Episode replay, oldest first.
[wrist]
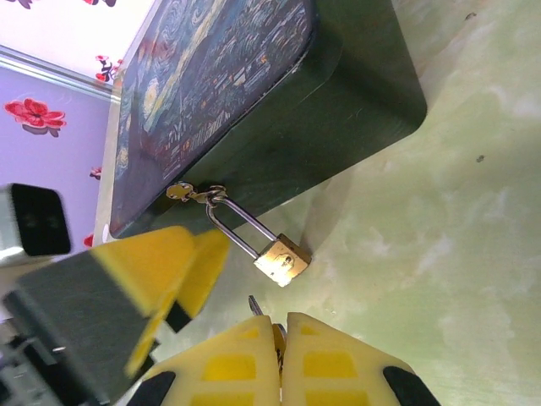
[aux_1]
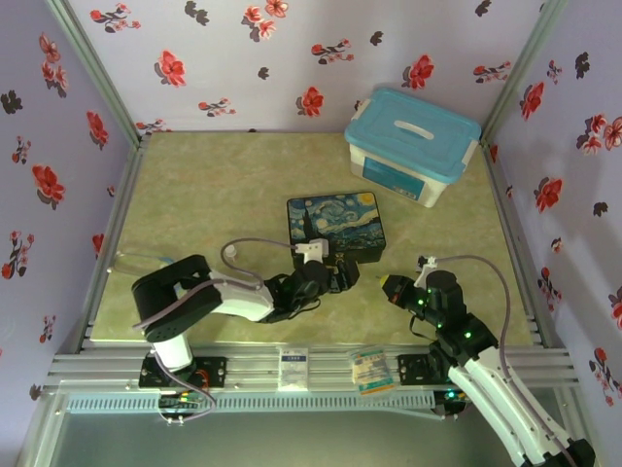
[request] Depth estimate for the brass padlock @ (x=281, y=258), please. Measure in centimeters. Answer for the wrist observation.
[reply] 20.3 centimetres
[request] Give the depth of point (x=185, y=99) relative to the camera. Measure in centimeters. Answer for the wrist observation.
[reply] 19.2 centimetres
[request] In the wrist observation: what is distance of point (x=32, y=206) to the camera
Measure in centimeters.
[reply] 18.4 centimetres
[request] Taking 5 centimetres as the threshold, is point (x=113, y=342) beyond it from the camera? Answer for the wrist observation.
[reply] yes
